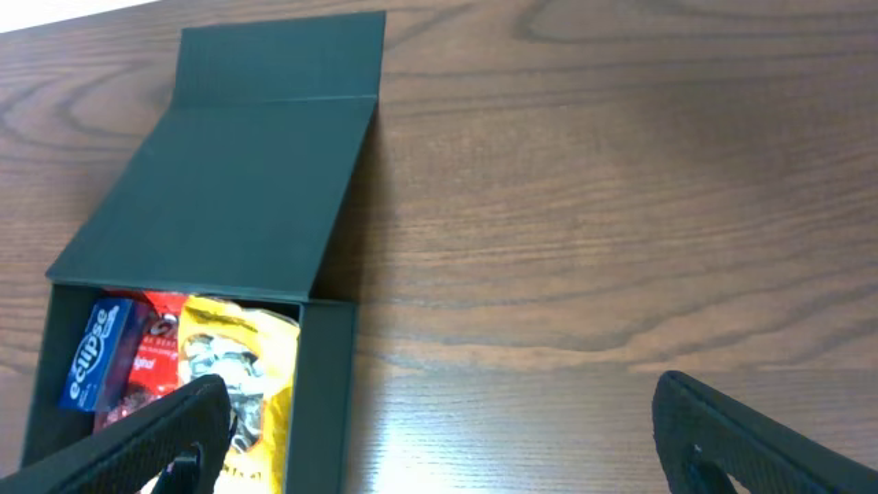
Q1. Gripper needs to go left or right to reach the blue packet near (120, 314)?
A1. left

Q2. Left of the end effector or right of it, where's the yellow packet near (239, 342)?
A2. left

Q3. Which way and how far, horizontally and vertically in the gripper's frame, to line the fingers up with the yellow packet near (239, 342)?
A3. 12.6 cm to the left and 10.3 cm down

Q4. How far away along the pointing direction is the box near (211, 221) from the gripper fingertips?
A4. 21.5 cm

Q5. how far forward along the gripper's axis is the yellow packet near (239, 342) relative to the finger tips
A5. 15.9 cm

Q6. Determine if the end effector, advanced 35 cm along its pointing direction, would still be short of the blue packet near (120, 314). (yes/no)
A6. no

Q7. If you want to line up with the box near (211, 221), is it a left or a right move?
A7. left

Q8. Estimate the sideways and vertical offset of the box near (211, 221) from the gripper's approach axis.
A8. 15.7 cm to the left and 4.2 cm down

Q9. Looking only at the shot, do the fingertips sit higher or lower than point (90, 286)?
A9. lower

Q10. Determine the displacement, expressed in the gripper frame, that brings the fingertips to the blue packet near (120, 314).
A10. 22.7 cm to the left, 10.6 cm down and 19.4 cm forward

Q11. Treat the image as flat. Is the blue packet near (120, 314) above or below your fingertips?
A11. above

